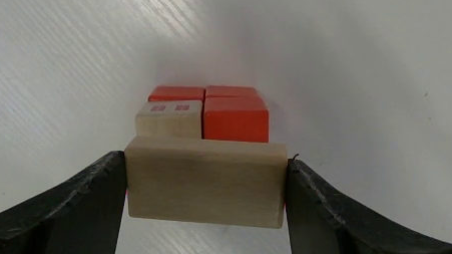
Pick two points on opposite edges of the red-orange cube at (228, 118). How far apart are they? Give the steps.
Actual size ≈ 3.0 cm
Edges: (203, 118), (268, 118)
Apparent size = 268 - 203 = 65 px
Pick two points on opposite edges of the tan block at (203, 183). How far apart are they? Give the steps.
Actual size ≈ 3.1 cm
Edges: (201, 222), (207, 140)
Apparent size = sqrt((207 - 201)^2 + (222 - 140)^2) = 82 px
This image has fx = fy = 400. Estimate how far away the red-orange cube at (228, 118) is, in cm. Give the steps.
Distance = focal length * actual size / apparent size = 400 * 3.0 / 65 = 18.5 cm
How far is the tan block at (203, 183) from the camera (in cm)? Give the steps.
Distance = focal length * actual size / apparent size = 400 * 3.1 / 82 = 15.1 cm
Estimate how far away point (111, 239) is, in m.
0.128
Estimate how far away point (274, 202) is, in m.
0.145
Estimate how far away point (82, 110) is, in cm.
23.9
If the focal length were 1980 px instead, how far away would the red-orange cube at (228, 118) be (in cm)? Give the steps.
Distance = focal length * actual size / apparent size = 1980 * 3.0 / 65 = 91.4 cm
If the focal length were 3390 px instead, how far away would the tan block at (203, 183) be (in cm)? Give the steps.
Distance = focal length * actual size / apparent size = 3390 * 3.1 / 82 = 128.2 cm
